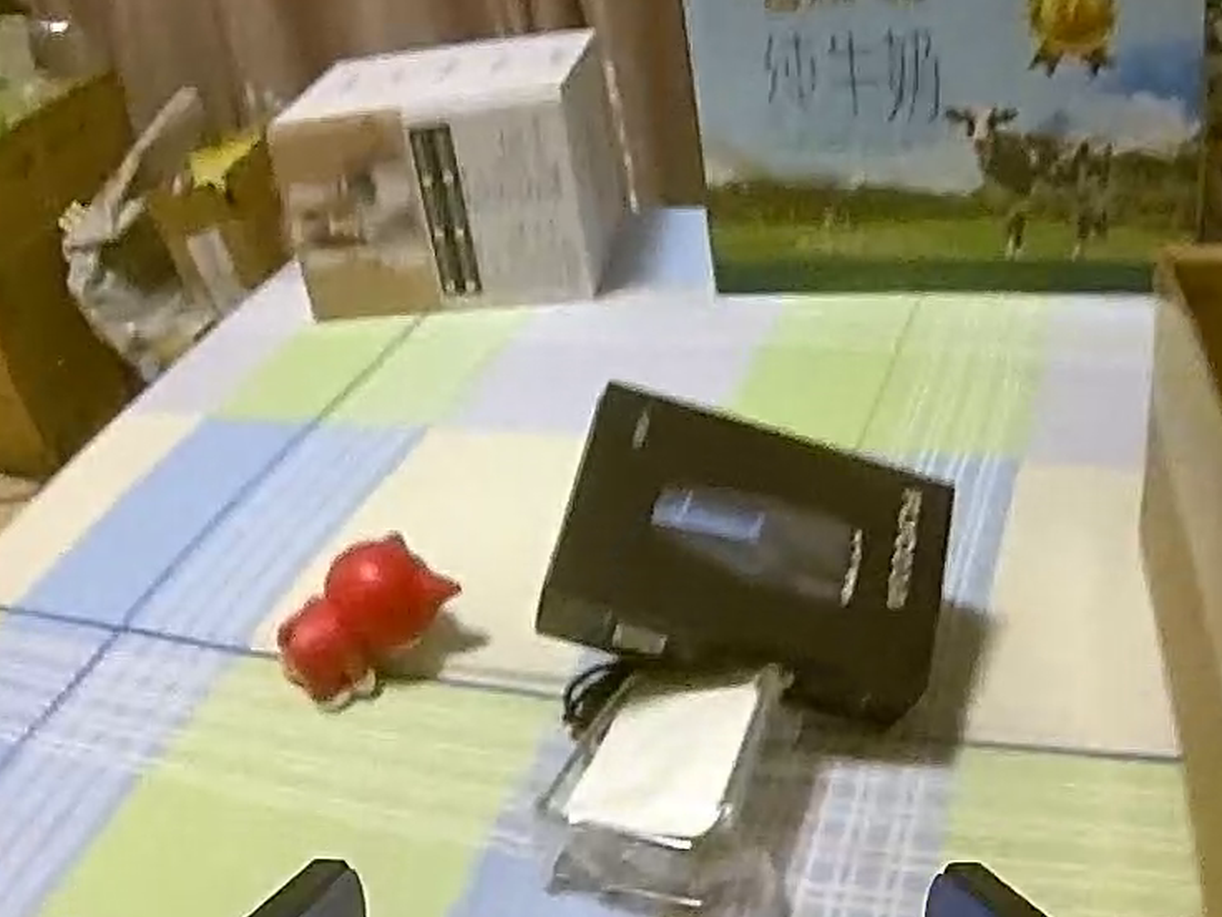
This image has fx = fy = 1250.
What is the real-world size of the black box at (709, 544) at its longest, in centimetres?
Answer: 12.5
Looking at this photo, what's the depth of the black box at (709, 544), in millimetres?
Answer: 392
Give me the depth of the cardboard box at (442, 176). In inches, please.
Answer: 26.5
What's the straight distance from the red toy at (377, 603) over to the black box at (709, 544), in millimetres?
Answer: 140
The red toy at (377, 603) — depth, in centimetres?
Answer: 46.0
